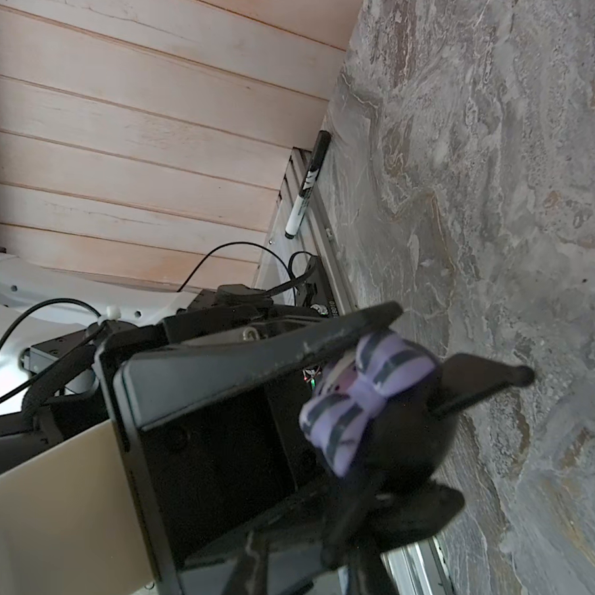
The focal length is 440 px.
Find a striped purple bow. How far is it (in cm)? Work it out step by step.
Pixel: (383, 366)
Edge pixels: (314, 445), (404, 340)
Size in pixels = √((404 − 314)² + (445 − 340)²) = 138 px
Physical size ≈ 2.8 cm
Distance from the camera = focal length × physical size / size in pixels = 440 × 2.8 / 138 = 8.9 cm
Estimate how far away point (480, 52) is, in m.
0.285
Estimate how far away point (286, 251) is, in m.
0.658
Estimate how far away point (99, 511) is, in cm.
12.3
